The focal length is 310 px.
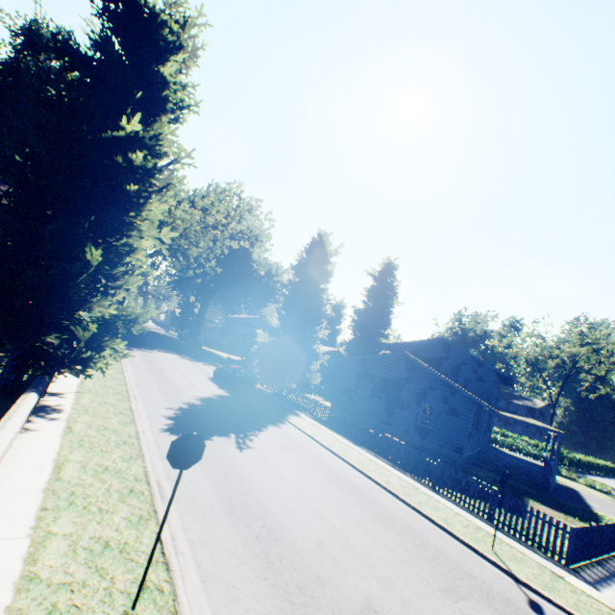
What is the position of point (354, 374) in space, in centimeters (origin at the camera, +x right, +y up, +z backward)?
(389, -558, -2567)

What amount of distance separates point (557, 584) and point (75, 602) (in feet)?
38.1

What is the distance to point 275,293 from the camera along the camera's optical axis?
55594mm

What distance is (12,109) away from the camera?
24031 mm

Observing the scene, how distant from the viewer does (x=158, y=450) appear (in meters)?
9.37

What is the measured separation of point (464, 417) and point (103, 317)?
21.3m

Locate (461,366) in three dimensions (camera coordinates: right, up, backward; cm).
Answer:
(1525, -584, -3041)

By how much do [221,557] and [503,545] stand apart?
31.5ft

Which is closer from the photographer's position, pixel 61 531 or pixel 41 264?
pixel 61 531

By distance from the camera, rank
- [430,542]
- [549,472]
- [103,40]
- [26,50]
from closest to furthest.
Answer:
[430,542] → [103,40] → [549,472] → [26,50]

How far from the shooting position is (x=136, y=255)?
11.6 metres

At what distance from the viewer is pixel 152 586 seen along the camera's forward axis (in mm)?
4543

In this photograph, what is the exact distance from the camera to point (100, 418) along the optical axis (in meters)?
10.1

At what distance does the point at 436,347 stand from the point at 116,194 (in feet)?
101

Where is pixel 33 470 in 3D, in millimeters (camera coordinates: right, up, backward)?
(-5684, -3375, -6371)

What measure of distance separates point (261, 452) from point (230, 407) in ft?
20.3

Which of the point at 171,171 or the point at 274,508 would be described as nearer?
the point at 274,508

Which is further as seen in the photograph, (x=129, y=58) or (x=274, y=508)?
(x=129, y=58)

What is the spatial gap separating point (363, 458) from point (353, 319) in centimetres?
3868

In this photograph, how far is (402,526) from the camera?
9391 mm

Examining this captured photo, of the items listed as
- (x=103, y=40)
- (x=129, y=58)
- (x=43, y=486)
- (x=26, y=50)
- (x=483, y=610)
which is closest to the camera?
(x=43, y=486)

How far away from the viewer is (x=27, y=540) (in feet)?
15.3

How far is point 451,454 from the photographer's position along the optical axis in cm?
2025
